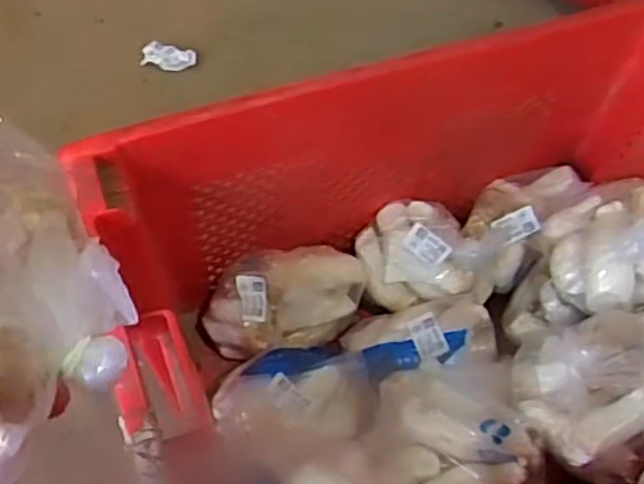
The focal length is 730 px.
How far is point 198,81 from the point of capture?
1012mm

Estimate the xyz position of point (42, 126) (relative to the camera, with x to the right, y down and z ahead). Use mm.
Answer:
(-357, -148, 938)

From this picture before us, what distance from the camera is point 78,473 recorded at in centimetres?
76.3

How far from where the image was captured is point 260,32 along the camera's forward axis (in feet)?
3.575

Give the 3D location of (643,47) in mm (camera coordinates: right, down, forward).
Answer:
(326, -197, 735)

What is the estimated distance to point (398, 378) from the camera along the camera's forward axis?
26.25 inches

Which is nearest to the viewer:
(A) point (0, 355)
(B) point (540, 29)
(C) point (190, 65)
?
(A) point (0, 355)

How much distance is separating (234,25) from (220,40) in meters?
0.046

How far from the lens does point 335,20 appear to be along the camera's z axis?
1.146m

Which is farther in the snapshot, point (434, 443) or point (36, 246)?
point (434, 443)

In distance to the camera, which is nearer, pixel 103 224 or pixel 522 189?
pixel 103 224

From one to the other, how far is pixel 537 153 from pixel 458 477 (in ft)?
1.427

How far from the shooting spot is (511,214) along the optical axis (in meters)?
0.825

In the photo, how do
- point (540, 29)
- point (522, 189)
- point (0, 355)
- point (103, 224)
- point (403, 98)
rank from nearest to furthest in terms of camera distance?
point (0, 355)
point (103, 224)
point (403, 98)
point (540, 29)
point (522, 189)

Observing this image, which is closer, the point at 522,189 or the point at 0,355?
the point at 0,355

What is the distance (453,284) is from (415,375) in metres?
0.164

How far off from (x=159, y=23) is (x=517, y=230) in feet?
2.137

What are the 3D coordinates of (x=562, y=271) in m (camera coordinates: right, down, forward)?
(0.244, 0.030, 0.732)

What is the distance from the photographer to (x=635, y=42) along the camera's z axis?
29.19 inches

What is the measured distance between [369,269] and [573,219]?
0.737 feet

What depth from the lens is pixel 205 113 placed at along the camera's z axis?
624 mm

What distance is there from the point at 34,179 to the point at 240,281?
52.3 centimetres

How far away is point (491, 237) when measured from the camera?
0.773m
